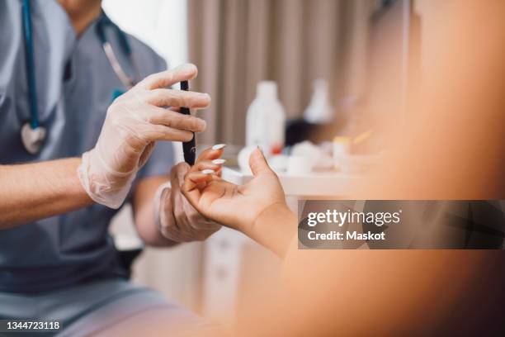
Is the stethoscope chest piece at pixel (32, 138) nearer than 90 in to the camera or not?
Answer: yes
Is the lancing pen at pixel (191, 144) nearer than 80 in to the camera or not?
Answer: yes
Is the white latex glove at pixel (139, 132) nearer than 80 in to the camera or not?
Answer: yes
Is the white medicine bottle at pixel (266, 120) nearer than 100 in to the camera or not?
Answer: yes
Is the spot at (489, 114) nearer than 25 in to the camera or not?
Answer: no
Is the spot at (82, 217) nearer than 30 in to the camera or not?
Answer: no
